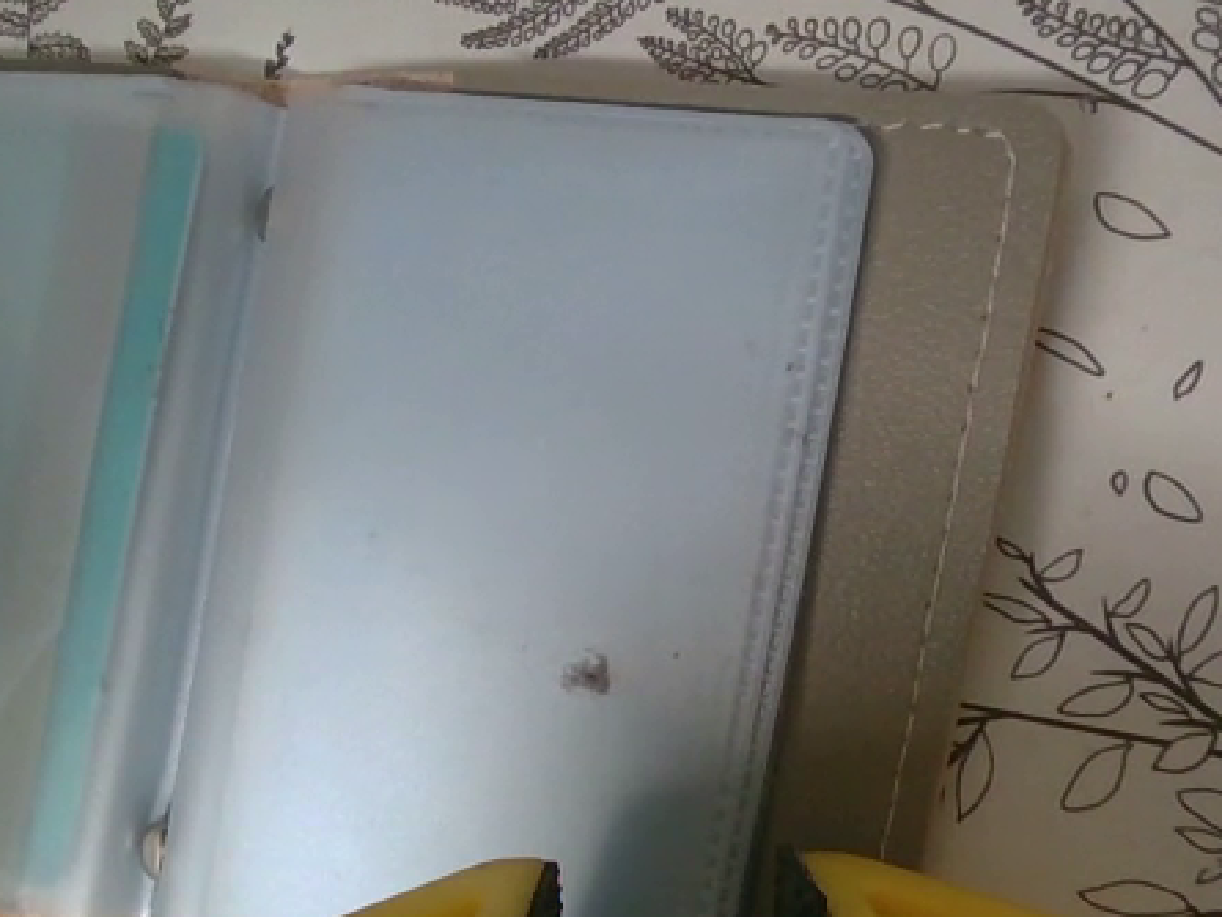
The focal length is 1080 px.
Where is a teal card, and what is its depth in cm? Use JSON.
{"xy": [130, 473], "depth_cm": 11.7}
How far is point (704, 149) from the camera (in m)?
0.103
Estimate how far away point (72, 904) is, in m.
0.118
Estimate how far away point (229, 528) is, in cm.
11.4
